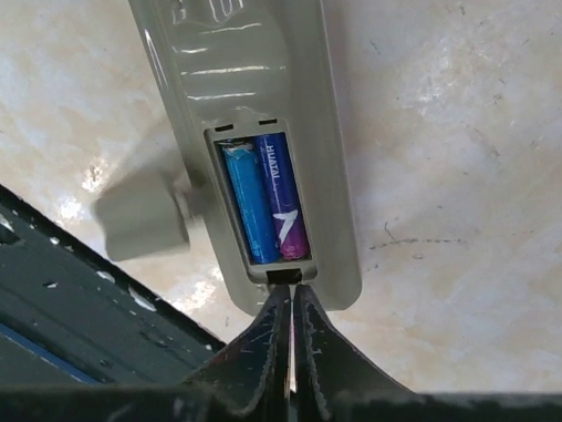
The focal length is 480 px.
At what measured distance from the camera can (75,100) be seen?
0.530 ft

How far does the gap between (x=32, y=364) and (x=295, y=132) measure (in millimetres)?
179

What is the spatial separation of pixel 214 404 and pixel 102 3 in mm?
141

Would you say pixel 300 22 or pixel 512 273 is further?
pixel 512 273

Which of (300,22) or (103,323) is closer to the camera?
(300,22)

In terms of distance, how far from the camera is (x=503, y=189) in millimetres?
156

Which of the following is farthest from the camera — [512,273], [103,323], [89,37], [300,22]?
[103,323]

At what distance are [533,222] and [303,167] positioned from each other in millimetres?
85

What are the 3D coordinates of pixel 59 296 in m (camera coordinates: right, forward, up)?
(-0.095, 0.209, -0.037)

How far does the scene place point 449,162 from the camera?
154 millimetres

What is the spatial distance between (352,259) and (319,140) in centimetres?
4.4

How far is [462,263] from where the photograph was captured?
0.17m

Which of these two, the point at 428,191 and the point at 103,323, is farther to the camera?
the point at 103,323

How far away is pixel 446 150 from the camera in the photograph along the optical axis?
152 mm

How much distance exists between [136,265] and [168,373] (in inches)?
2.48

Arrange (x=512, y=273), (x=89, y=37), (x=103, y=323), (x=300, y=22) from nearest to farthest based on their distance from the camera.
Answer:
(x=300, y=22) → (x=89, y=37) → (x=512, y=273) → (x=103, y=323)

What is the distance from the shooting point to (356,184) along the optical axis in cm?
16.3

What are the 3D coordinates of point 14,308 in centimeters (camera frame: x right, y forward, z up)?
(-11.8, 21.7, -4.4)

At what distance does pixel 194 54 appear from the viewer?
0.12 meters

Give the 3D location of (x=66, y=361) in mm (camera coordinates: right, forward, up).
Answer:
(-102, 230, -72)

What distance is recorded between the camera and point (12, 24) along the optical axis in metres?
0.15

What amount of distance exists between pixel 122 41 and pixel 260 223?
0.07 m

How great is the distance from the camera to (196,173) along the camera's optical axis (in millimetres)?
149
